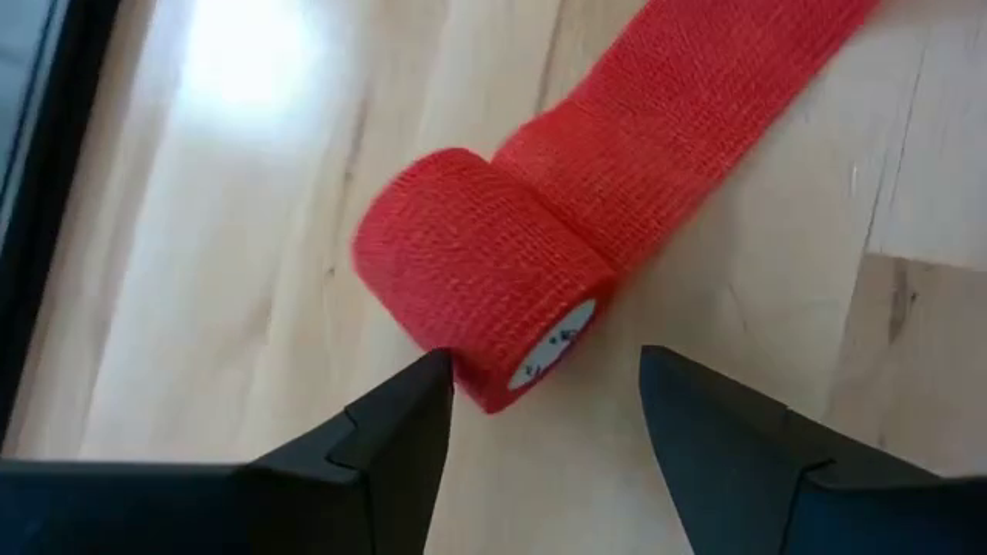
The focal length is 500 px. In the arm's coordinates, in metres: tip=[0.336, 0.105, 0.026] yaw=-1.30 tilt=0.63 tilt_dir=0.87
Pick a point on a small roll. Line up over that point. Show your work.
Small roll: at (481, 275)
Where the gripper would land: (551, 368)
Gap right in the picture: about -0.012 m
Gap up in the picture: about 0.021 m
Picture right, in the arm's axes = (cos(yaw), sin(yaw)) = (cos(-1.30), sin(-1.30)) = (0.267, -0.964)
Picture up, in the arm's axes = (-sin(yaw), cos(yaw)) = (0.964, 0.267)
Move = gap right * picture right + gap up * picture up = -0.012 * (0.267, -0.964) + 0.021 * (0.964, 0.267) = (0.017, 0.017) m
New position = tip + move = (0.336, 0.105) + (0.017, 0.017) = (0.353, 0.122) m
Distance to move = sqrt(0.017^2 + 0.017^2) = 0.024 m
Lined up before moving (within 0.02 m)? 0.024 >= 0.02, so no
